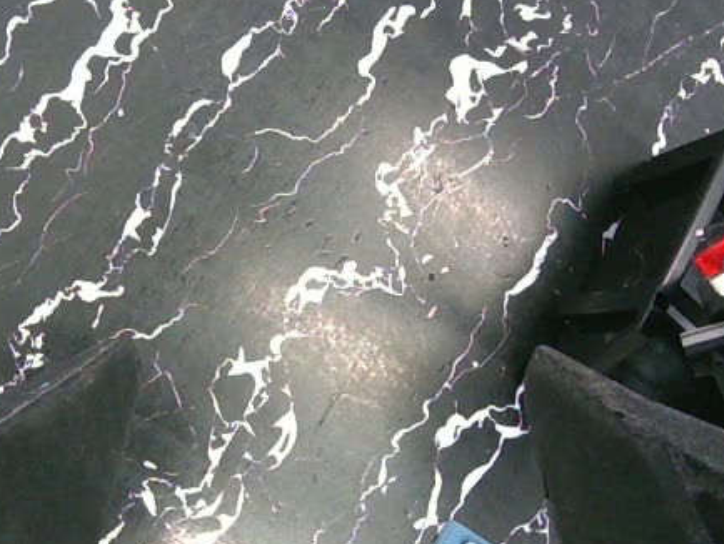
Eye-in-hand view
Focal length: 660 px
what is distance of the bench at 316,124 to the camera
a: 345 millimeters b: 170 millimeters
Answer:
a
Does the camera see the spot at 276,511 at a greater distance than the spot at 663,90?
a: No b: Yes
Answer:
a
Tell me how far into the scene the spot at 421,379 sits, measured from the camera.
a: 3091 millimeters b: 716 millimeters c: 1488 millimeters d: 345 millimeters
Answer:
d
Is the spot at 27,139 less than 590 millimeters away from where the picture was taken?
a: Yes b: No
Answer:
a
